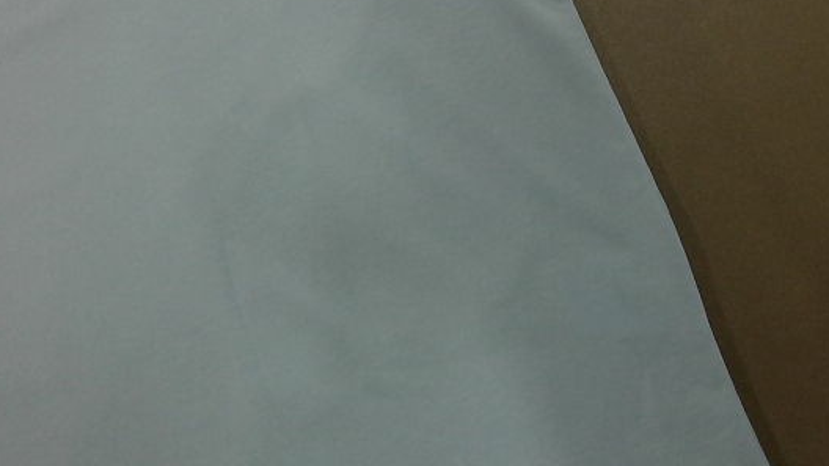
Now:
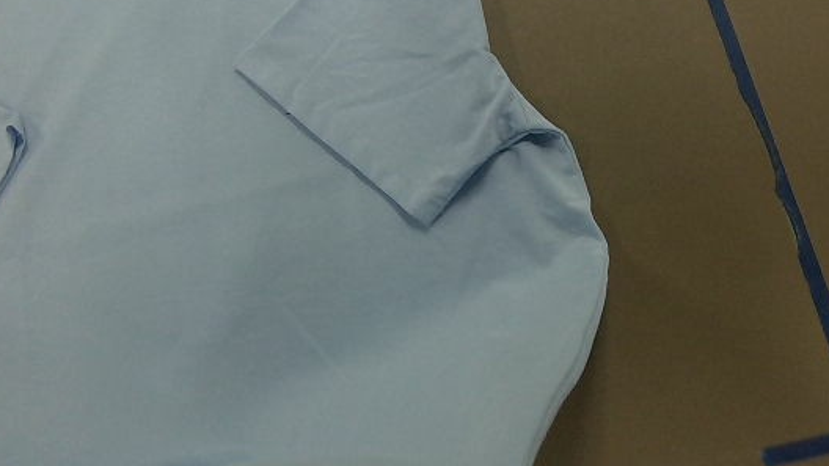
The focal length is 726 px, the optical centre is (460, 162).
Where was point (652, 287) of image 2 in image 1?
[763, 267]
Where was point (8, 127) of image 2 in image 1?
out of view
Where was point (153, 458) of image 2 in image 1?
out of view
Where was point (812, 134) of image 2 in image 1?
out of view
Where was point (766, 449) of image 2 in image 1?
out of view
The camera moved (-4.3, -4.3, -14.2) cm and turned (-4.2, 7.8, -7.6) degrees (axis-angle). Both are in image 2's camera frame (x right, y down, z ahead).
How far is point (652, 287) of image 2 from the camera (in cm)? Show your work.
Same point in image 1: (763, 267)
Lens distortion: small
Corrected for the turn = (763, 267) rotated by (4.2, -7.8, 7.6) degrees = (639, 240)
Shift in y = 240 − 287 = -47 px
Pixels from centre = 240 − 162 = 78 px
Depth = (focal length × move down − pixels from centre × move ahead) / shift = (726 × (-4.3) − 78 × (-14.2)) / (-47) = (-3121.8 − (-1107.6)) / (-47) = -2014.2 / (-47) = 42.9 cm
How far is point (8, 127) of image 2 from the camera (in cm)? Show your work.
Same point in image 1: out of view, so can't triangulate
Estimated depth ≈ 51.6 cm
